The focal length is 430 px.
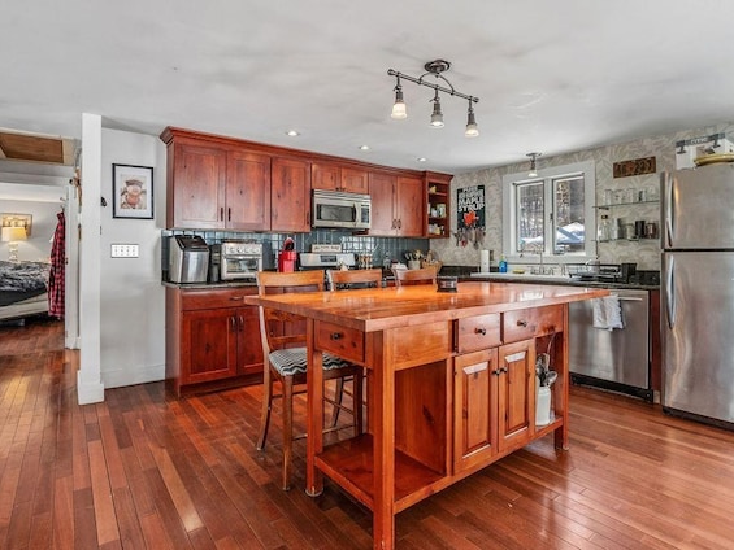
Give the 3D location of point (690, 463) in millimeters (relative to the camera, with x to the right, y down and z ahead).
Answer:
(1716, 1005, 2367)

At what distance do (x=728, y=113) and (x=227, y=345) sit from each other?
13.7ft

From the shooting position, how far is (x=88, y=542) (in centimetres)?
163

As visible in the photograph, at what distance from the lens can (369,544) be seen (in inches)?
65.2

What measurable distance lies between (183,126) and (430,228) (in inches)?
126

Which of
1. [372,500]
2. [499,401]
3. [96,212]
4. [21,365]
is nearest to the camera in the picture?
[372,500]

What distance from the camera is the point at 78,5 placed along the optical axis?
5.80ft

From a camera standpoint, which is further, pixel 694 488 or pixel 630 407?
pixel 630 407

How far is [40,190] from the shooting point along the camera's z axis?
688 cm

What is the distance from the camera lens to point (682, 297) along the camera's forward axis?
9.92ft

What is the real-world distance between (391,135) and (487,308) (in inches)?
94.2

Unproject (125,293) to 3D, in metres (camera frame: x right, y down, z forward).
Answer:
(-2.07, 0.16, 3.63)

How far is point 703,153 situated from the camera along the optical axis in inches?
131

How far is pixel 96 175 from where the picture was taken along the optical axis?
3.15 m

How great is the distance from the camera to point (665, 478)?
2.20 m

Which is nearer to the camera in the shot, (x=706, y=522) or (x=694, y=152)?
(x=706, y=522)

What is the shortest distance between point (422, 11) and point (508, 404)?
1816 millimetres

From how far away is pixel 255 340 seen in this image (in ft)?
12.2

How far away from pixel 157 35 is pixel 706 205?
3.39 m

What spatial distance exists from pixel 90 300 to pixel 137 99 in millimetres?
1515

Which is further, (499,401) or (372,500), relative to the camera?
(499,401)

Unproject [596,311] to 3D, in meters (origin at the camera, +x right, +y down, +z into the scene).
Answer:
(1.86, 0.30, 3.57)

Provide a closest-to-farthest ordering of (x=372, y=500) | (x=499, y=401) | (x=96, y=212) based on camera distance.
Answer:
(x=372, y=500) → (x=499, y=401) → (x=96, y=212)
